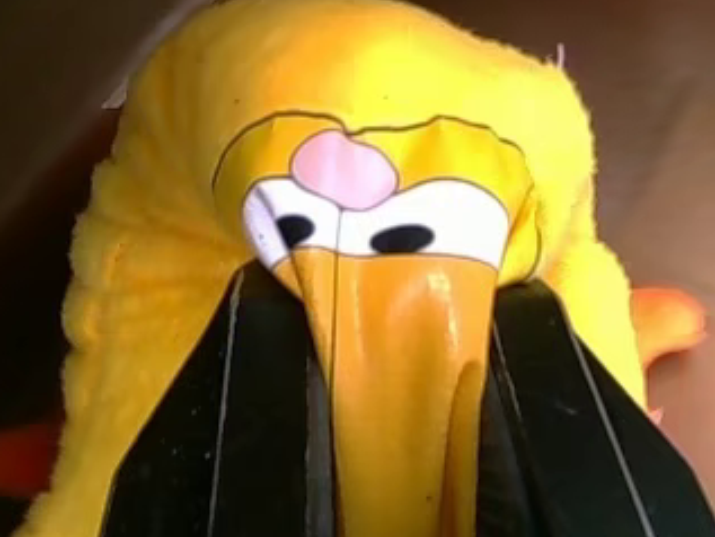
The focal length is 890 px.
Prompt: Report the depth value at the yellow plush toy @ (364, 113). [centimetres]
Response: I'd estimate 7.8 cm.

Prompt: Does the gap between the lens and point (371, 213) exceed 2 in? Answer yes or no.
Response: yes

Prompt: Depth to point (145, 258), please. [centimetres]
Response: About 11.4 cm.

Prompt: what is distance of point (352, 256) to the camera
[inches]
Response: I'd say 2.9 in.

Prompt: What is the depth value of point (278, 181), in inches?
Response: I'd say 3.1 in.

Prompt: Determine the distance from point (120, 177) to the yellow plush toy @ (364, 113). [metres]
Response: Estimated: 0.051 m.

